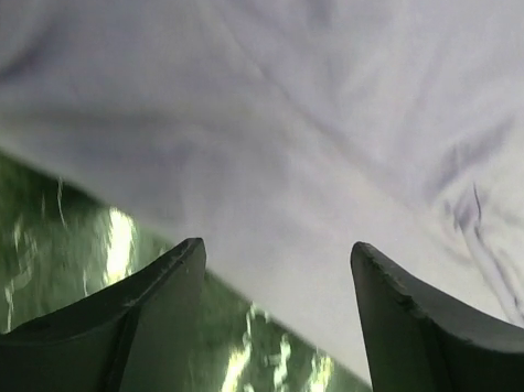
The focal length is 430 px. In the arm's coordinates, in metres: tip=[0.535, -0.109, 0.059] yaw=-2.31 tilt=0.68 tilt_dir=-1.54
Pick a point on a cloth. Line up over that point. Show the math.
Cloth: pixel (282, 94)
Spot straight below the gripper: (226, 203)
Error right in the image ≈ 0.025 m
Error up in the image ≈ 0.045 m
Image right, in the arm's axes = (cos(yaw), sin(yaw)) = (cos(-2.31), sin(-2.31)) = (-0.674, -0.739)
Image up, in the arm's axes = (-sin(yaw), cos(yaw)) = (0.739, -0.674)
Move = error right × image right + error up × image up = 0.025 × (-0.674, -0.739) + 0.045 × (0.739, -0.674) = (0.016, -0.049) m
New position = tip + move = (0.535, -0.109) + (0.016, -0.049) = (0.551, -0.158) m
Distance to move = √(0.016² + (-0.049)²) = 0.052 m
Lined up before the move (within 0.02 m)? 0.052 ≥ 0.02, so no
